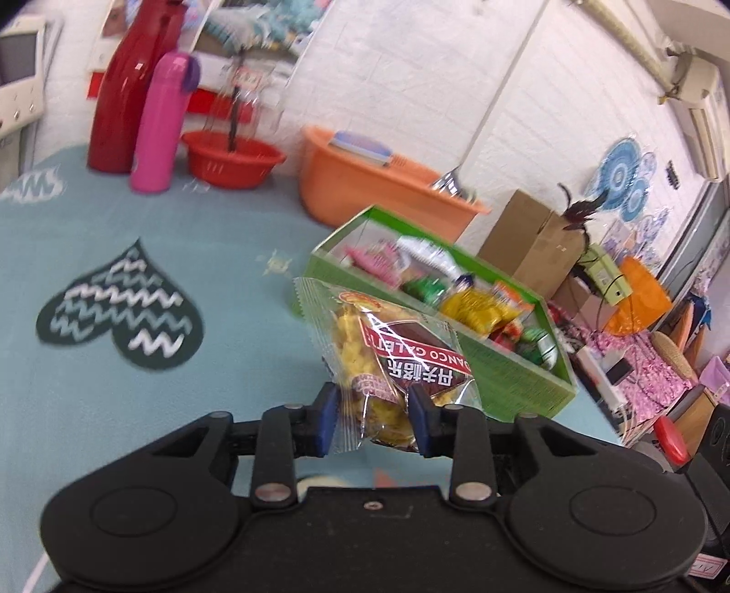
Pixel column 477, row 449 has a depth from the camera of 7.5 cm.
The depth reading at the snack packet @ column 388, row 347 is 15.8 cm.
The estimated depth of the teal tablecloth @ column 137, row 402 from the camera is 17.5 cm.
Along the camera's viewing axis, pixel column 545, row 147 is 78.4 cm out.
